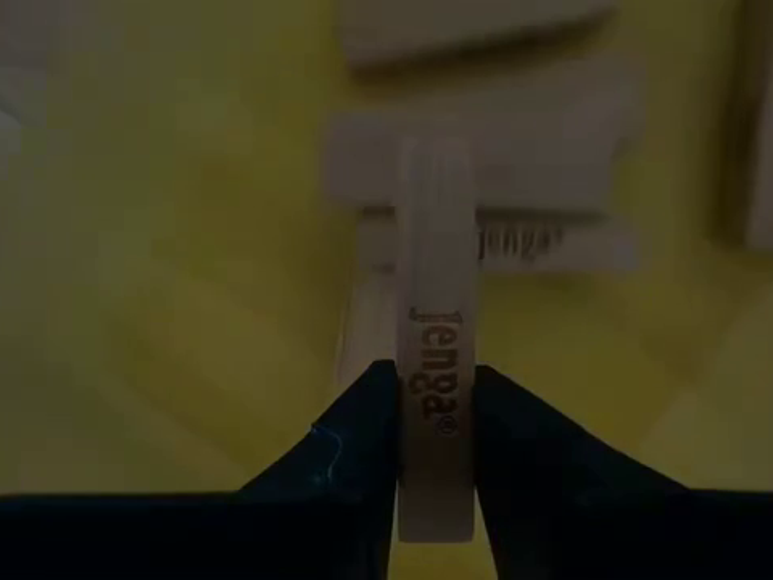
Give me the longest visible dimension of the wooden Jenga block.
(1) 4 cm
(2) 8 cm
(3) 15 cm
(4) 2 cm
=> 2
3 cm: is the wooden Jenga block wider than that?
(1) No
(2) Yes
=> 1
